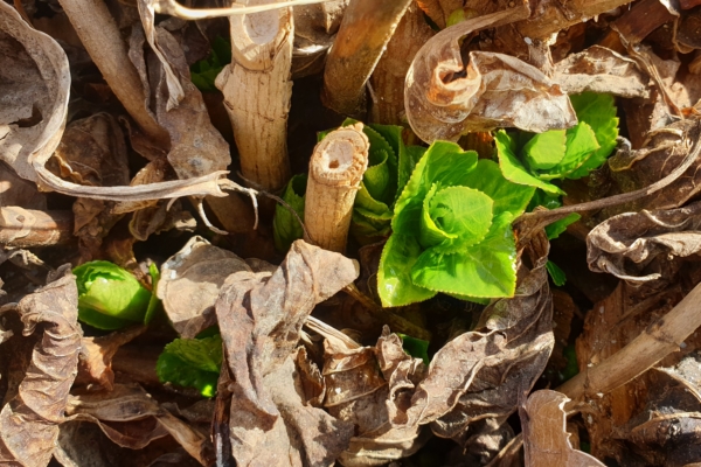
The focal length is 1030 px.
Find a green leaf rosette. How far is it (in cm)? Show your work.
Location: (452, 230)
Edge pixels: (415, 301), (487, 160)
Apparent size = sqrt((487 - 415)^2 + (301 - 160)^2) = 158 px
True size ≈ 4.5 cm
Distance from the camera = focal length * true size / apparent size = 1030 * 4.5 / 158 = 29.3 cm
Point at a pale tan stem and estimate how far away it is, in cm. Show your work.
Location: (334, 186)
Edge pixels: (321, 246), (347, 126)
Apparent size = sqrt((347 - 321)^2 + (246 - 126)^2) = 123 px
True size ≈ 3.3 cm
Distance from the camera = focal length * true size / apparent size = 1030 * 3.3 / 123 = 27.6 cm
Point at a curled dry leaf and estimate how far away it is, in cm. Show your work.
Location: (486, 364)
Edge pixels: (435, 432), (547, 243)
Apparent size = sqrt((547 - 435)^2 + (432 - 243)^2) = 220 px
True size ≈ 6.2 cm
Distance from the camera = focal length * true size / apparent size = 1030 * 6.2 / 220 = 29.0 cm
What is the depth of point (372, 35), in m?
0.271
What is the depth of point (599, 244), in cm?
28.6
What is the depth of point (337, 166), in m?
0.272
